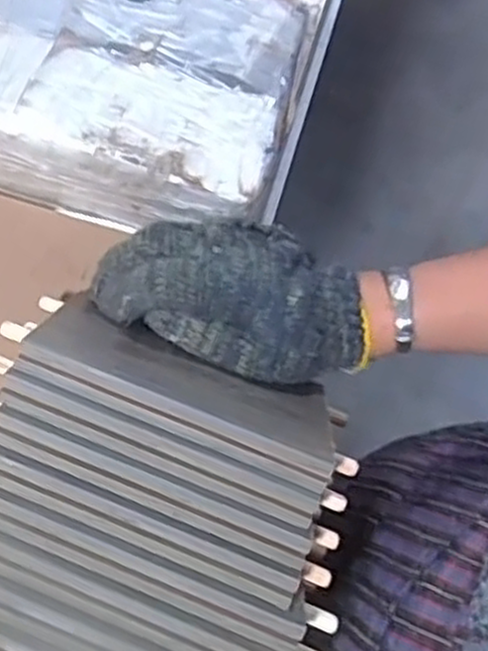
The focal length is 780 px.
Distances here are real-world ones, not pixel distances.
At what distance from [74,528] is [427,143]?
1455 mm

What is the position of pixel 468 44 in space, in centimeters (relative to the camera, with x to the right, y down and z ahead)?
(45.2, -58.2, 172.3)

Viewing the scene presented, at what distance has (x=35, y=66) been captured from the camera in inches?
15.98

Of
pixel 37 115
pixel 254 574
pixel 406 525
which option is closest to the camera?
pixel 254 574

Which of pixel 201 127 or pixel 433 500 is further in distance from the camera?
pixel 433 500

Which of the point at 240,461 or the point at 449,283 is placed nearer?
the point at 240,461

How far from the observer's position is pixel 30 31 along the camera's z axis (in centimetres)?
41.0

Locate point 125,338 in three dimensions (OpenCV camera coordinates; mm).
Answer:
(-64, 7, 408)

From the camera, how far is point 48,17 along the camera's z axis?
0.414 m

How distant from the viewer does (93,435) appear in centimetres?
35.1

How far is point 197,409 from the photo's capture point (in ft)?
1.171

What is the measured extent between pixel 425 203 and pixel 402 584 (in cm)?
129.5

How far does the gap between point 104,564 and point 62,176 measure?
0.216 meters

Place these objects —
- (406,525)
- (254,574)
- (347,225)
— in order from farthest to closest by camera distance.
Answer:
(347,225), (406,525), (254,574)

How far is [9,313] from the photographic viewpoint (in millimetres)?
457

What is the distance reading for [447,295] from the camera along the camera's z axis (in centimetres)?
43.2

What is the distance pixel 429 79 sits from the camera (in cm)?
169.4

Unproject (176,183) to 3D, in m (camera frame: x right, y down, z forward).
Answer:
(-0.036, -0.074, 0.406)

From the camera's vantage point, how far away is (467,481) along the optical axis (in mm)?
448

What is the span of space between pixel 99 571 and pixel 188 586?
0.040 m

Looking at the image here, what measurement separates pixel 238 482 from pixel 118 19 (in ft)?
0.838

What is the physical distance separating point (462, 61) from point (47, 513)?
1.605 metres

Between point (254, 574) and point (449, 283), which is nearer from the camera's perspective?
point (254, 574)
